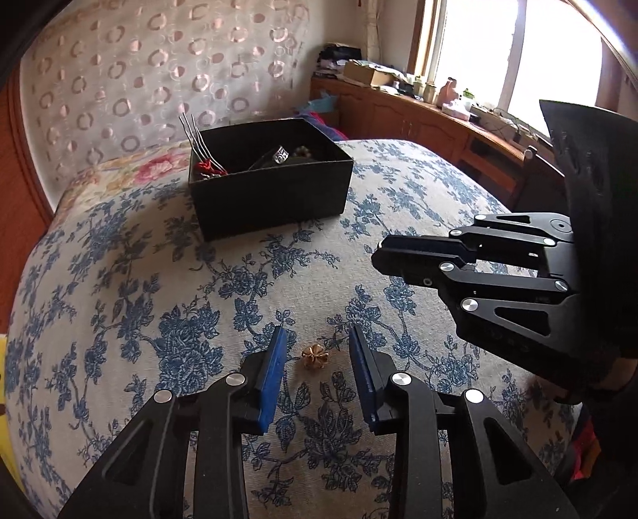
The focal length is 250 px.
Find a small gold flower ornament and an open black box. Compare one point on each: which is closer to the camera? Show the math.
Small gold flower ornament: pixel (314, 356), depth ~ 13.1 cm
Open black box: pixel (271, 200), depth ~ 17.9 cm
Compare the depths: 13.1 < 17.9
Answer: small gold flower ornament
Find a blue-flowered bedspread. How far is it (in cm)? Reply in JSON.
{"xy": [140, 319], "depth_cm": 13.4}
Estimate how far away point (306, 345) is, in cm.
14.0
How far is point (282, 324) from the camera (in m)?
0.147
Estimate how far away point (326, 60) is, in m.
1.502
